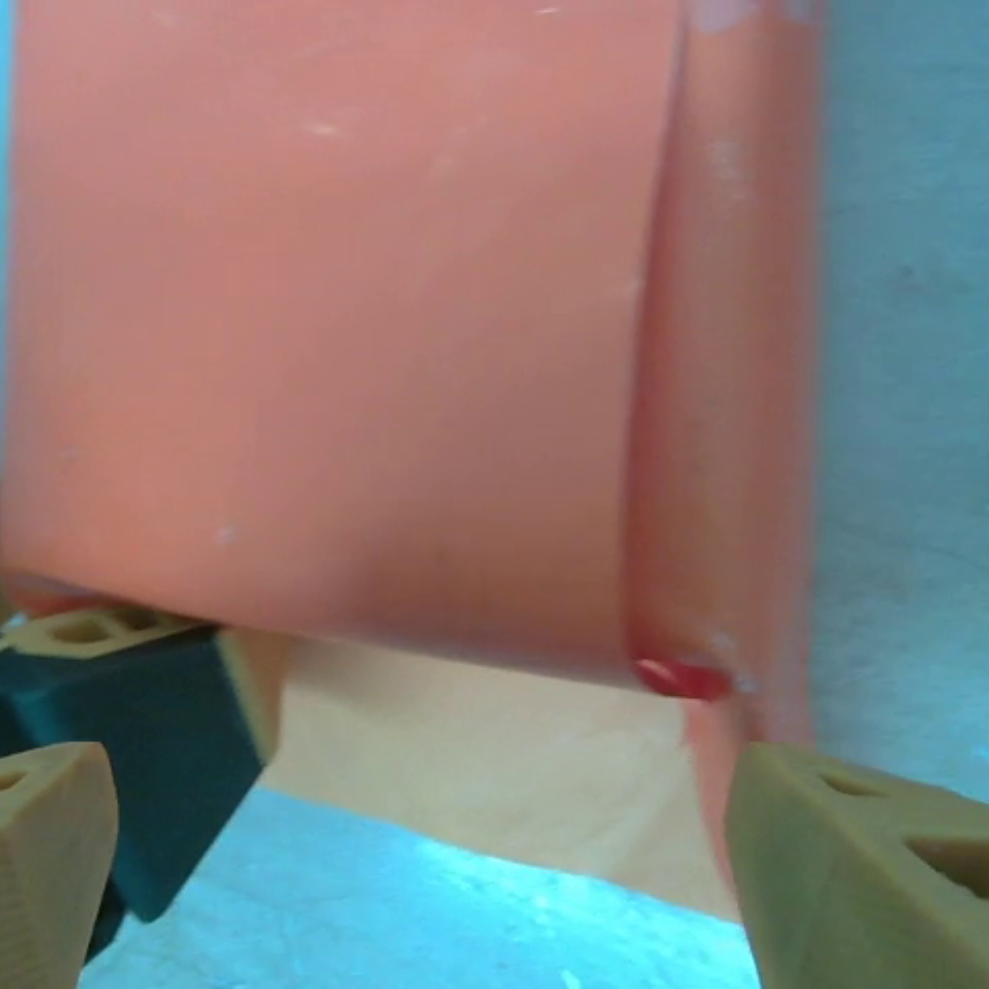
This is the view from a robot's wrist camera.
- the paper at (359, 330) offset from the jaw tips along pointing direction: 4.6 centimeters
